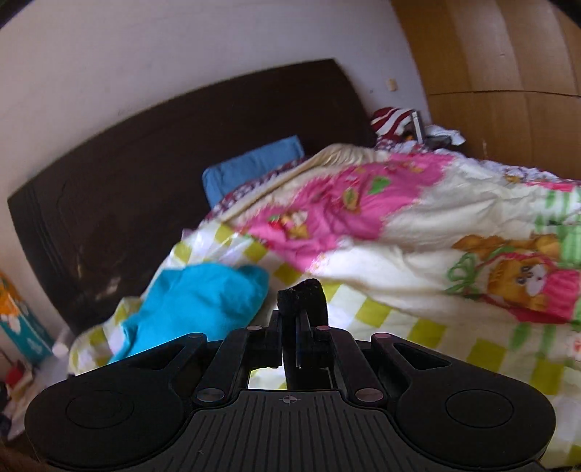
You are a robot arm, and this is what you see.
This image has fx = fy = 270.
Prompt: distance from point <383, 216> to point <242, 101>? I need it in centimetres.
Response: About 63.6 cm, straight-line.

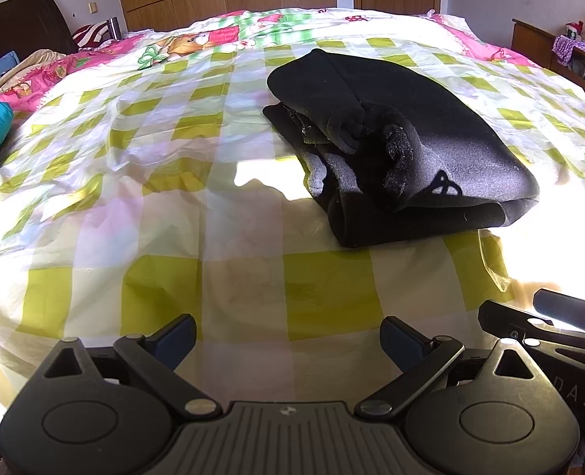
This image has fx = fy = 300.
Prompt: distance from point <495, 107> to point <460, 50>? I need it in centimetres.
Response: About 37.8 cm, straight-line.

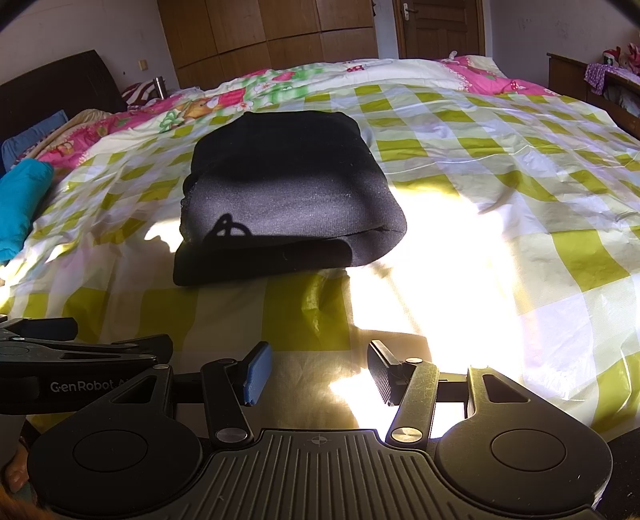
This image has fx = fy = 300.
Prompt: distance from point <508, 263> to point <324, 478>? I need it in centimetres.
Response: About 17.8 cm, straight-line.

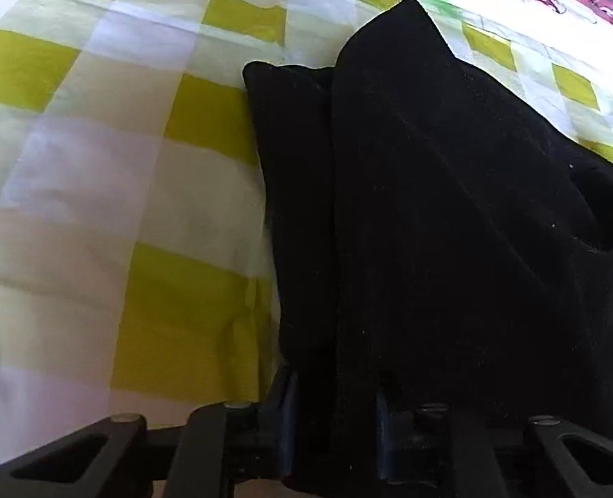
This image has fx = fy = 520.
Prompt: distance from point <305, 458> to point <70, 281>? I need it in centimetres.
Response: About 9.3 cm, straight-line.

